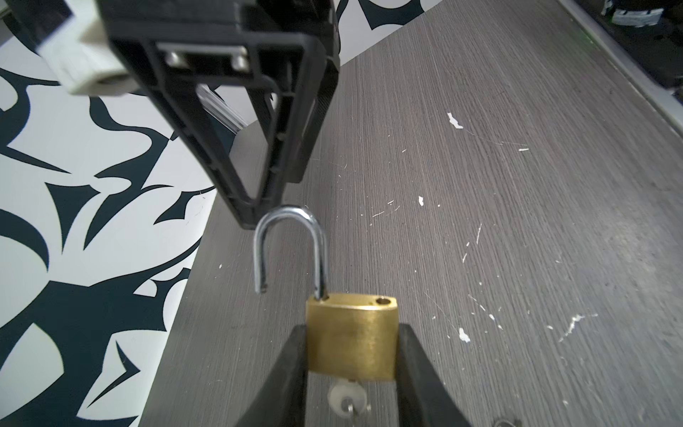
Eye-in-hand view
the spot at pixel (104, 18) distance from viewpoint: 0.073 m
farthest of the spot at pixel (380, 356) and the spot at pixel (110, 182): The spot at pixel (110, 182)
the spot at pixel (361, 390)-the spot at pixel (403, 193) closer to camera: The spot at pixel (361, 390)
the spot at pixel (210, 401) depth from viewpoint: 0.328 m
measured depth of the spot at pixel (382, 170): 0.342 m
